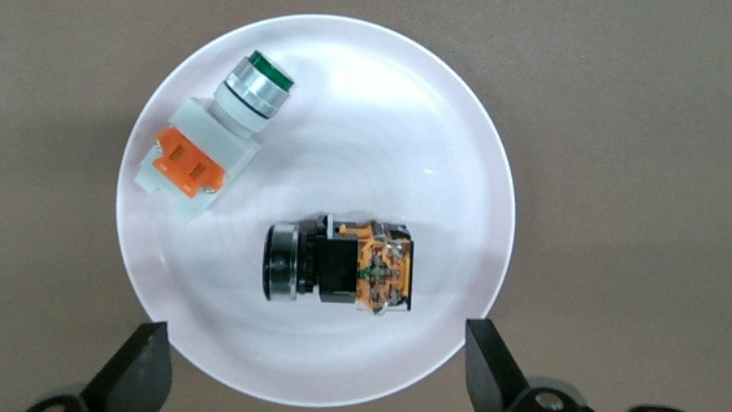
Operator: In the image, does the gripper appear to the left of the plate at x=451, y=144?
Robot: yes
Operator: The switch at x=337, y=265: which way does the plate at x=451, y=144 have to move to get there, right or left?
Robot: left
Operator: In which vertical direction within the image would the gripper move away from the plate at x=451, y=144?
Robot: down
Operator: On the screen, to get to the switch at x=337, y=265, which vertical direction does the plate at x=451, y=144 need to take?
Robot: down
